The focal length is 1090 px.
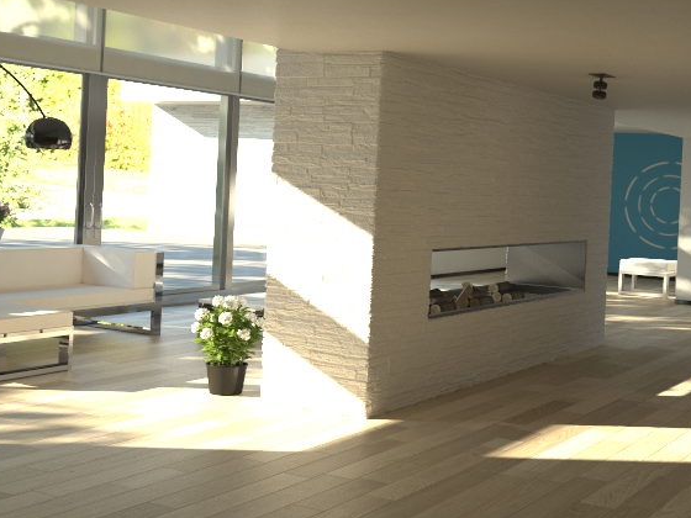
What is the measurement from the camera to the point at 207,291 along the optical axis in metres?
11.0

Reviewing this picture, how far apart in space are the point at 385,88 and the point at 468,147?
3.41 feet

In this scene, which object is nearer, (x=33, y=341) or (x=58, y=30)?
(x=33, y=341)

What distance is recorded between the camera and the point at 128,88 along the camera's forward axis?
32.6 feet

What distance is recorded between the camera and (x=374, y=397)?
5925mm

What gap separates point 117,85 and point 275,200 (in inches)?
165

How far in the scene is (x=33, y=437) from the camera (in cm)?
528

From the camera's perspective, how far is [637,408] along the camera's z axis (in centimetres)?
636

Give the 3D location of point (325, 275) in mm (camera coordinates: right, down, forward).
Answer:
(-107, 88, 5978)

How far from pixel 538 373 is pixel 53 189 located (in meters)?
4.38

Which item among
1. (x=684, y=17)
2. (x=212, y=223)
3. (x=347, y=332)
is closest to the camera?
(x=684, y=17)

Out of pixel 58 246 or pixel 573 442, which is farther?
pixel 58 246

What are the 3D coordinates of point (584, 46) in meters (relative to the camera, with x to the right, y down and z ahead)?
(1.14, -1.02, 5.11)

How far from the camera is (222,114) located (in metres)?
11.0

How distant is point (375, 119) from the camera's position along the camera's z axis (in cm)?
577

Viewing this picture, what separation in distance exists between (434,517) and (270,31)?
241cm

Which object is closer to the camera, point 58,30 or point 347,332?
point 347,332

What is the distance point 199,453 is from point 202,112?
20.4 ft

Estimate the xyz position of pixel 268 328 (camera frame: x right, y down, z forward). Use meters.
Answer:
(-0.42, 0.39, 6.19)

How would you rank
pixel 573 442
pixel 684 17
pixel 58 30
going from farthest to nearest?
1. pixel 58 30
2. pixel 573 442
3. pixel 684 17

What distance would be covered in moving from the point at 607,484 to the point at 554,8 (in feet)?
6.75

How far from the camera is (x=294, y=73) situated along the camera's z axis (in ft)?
19.8

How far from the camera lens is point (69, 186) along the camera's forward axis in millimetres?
9458
